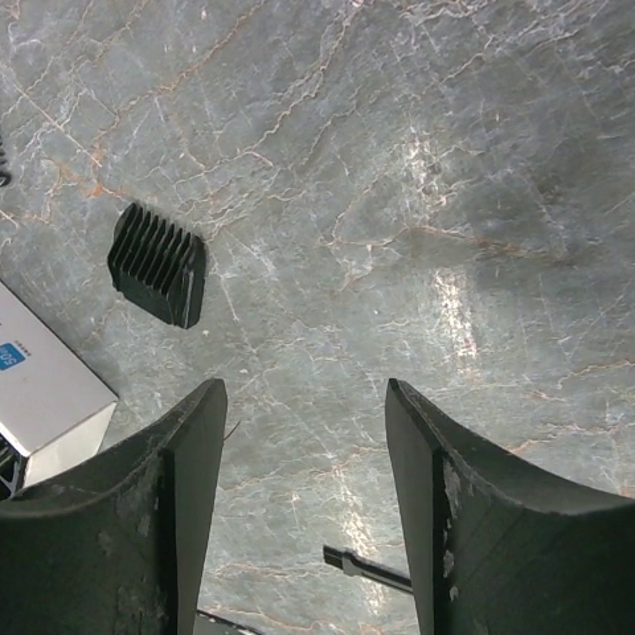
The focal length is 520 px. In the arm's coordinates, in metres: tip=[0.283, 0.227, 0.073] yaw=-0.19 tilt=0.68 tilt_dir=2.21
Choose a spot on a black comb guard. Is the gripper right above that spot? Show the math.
Black comb guard: at (158, 261)
Spot straight below the gripper: (388, 315)
Gap right in the picture ≈ -0.106 m
Gap up in the picture ≈ 0.008 m
Picture right, in the arm's axes = (cos(yaw), sin(yaw)) = (cos(-0.19), sin(-0.19)) = (0.982, -0.189)
Picture up, in the arm's axes = (-sin(yaw), cos(yaw)) = (0.189, 0.982)
Move = gap right × picture right + gap up × picture up = -0.106 × (0.982, -0.189) + 0.008 × (0.189, 0.982) = (-0.103, 0.028) m
Goal = tip + move = (0.283, 0.227) + (-0.103, 0.028) = (0.180, 0.255) m
Distance to move = √((-0.103)² + 0.028²) = 0.107 m
Lined up (within 0.02 m)? 0.107 ≥ 0.02, so no
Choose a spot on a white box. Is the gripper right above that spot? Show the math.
White box: at (4, 360)
Spot straight below the gripper: (388, 315)
Gap right in the picture ≈ -0.214 m
Gap up in the picture ≈ -0.061 m
Picture right, in the arm's axes = (cos(yaw), sin(yaw)) = (cos(-0.19), sin(-0.19)) = (0.982, -0.189)
Picture up, in the arm's axes = (-sin(yaw), cos(yaw)) = (0.189, 0.982)
Move = gap right × picture right + gap up × picture up = -0.214 × (0.982, -0.189) + (-0.061) × (0.189, 0.982) = (-0.222, -0.019) m
Goal = tip + move = (0.283, 0.227) + (-0.222, -0.019) = (0.061, 0.208) m
Distance to move = √((-0.222)² + (-0.019)²) = 0.223 m
Lined up (within 0.02 m)? 0.223 ≥ 0.02, so no
